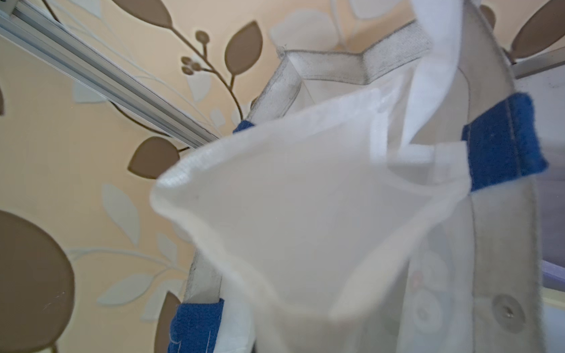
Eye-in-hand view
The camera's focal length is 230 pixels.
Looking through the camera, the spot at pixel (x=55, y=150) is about 10.9 inches away.
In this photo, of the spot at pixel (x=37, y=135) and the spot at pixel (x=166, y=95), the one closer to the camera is the spot at pixel (x=37, y=135).
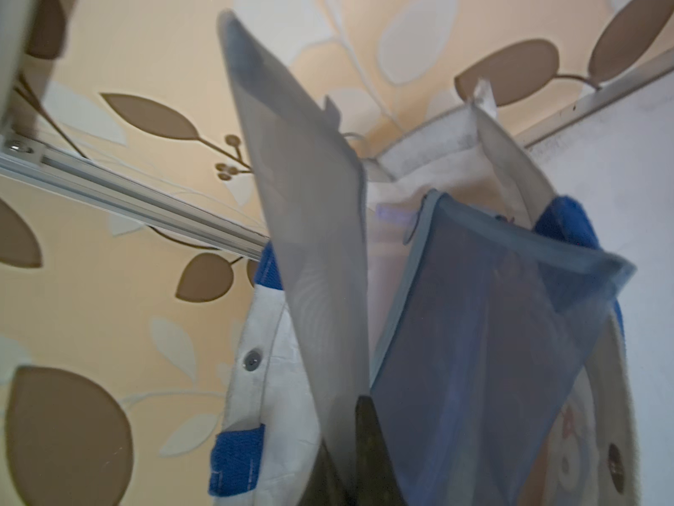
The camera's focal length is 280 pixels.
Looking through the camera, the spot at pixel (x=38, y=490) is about 10.2 inches away.
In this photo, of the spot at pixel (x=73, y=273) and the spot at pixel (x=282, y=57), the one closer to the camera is the spot at pixel (x=282, y=57).
